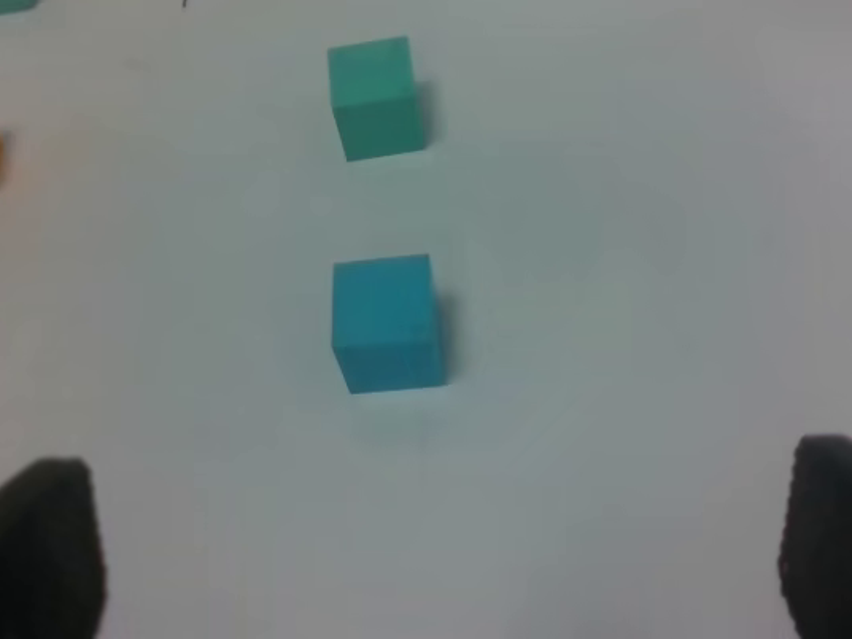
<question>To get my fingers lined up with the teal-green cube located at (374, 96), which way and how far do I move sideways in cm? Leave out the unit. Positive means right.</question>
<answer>-1.3</answer>
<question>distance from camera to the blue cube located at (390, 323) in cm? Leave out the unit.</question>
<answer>37.0</answer>
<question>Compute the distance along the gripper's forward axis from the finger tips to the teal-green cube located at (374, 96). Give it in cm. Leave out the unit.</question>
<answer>35.2</answer>
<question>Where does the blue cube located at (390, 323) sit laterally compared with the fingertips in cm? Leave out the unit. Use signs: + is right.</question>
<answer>-0.5</answer>
